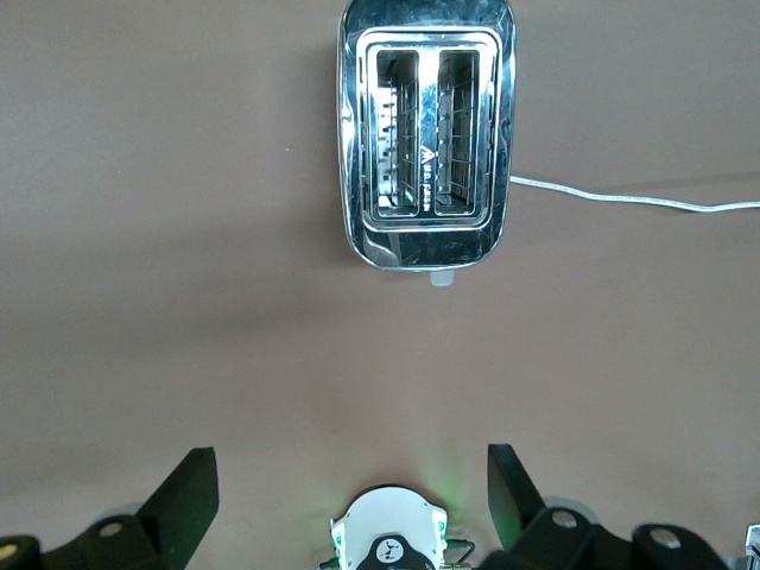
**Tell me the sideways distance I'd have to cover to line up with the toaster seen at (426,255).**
Approximately 5.5 cm to the right.

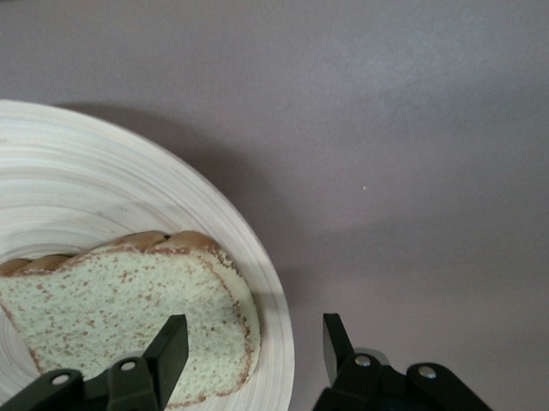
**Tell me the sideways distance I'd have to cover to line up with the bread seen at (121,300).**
Approximately 7.5 cm to the left.

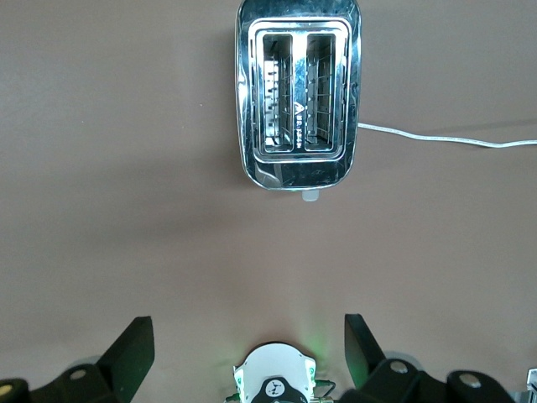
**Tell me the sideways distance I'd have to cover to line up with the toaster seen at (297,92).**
Approximately 4.6 cm to the right.

